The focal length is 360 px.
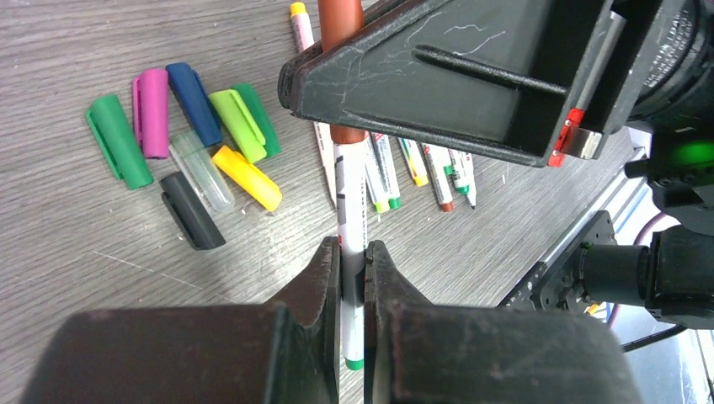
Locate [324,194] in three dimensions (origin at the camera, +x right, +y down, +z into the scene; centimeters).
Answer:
(-2.0, -0.6, 22.9)

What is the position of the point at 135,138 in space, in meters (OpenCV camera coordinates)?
(-0.100, -0.030, 0.164)

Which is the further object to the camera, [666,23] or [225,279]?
[225,279]

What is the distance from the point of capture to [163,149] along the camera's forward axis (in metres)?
0.169

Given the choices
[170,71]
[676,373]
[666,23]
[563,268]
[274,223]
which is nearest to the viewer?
[666,23]

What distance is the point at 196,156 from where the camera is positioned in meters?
0.178

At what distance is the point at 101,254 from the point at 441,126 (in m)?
0.154

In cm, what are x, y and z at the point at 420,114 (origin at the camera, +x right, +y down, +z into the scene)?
(1.8, -2.6, 10.5)

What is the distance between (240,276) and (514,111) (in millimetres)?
153

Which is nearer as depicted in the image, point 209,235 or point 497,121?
point 497,121

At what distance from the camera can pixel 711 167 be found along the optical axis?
0.173 meters

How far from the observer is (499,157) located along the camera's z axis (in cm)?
11.0

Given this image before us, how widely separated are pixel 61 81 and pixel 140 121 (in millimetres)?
33

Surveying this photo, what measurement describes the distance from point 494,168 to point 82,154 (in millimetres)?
307

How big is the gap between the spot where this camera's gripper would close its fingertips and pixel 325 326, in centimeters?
6.5

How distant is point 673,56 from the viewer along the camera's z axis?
0.131 meters

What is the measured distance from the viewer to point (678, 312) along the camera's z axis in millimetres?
311

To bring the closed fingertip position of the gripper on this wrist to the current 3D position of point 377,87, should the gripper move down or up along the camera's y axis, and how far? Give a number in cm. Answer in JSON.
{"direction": "up", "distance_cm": 4.9}

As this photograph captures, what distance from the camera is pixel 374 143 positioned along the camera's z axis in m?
0.248

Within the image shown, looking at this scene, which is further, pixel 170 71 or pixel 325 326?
pixel 170 71

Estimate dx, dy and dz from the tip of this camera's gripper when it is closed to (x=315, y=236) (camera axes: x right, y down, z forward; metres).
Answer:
(-0.023, 0.002, 0.073)

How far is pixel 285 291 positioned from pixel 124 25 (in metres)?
0.163

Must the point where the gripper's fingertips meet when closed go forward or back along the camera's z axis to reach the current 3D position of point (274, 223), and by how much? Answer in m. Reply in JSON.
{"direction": "forward", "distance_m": 0.059}

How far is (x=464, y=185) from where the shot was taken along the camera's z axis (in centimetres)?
29.4

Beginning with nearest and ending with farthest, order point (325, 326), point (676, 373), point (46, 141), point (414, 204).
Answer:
point (325, 326), point (46, 141), point (414, 204), point (676, 373)

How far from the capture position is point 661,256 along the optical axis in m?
0.331
